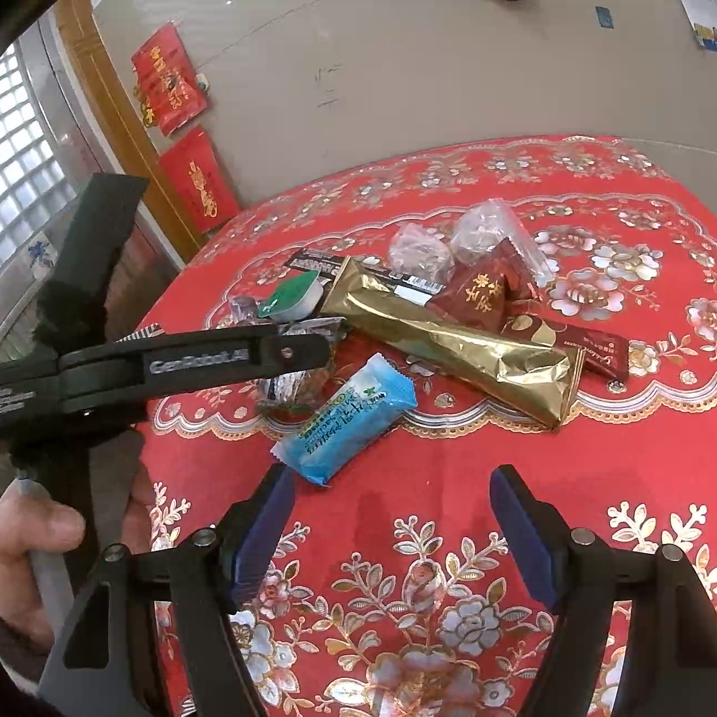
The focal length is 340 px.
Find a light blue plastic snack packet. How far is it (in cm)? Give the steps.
Location: (376, 394)
Endpoints: (327, 401), (366, 444)
Size in the image = √((366 − 327)² + (444 − 401)²) = 58 px
True size ≈ 3.3 cm
Distance from the camera = focal length × true size / size in the image = 340 × 3.3 / 58 = 19.3 cm
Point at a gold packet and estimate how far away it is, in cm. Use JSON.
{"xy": [533, 376], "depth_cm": 15.8}
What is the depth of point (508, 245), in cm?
21.2
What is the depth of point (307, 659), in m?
0.119
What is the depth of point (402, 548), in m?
0.147
